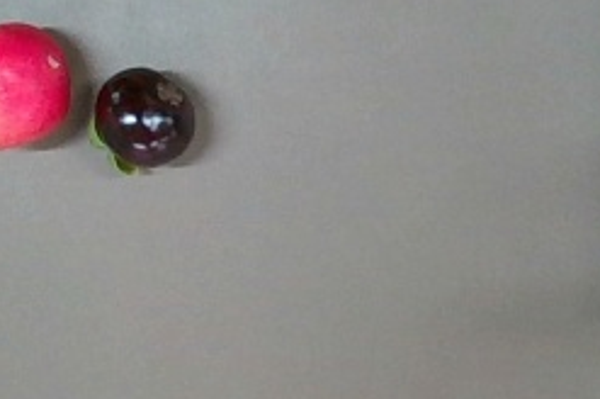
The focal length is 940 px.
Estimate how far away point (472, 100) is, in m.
0.593
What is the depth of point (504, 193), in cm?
60.2
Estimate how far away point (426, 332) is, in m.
0.621
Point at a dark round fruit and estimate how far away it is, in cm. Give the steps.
Position in the image: (144, 117)
Endpoints: (108, 81), (181, 155)
Span in the image = sqrt((181 - 108)**2 + (155 - 81)**2) = 104 px
Actual span ~ 6.1 cm
Depth = focal length * actual span / span in the image = 940 * 6.1 / 104 = 55.1 cm
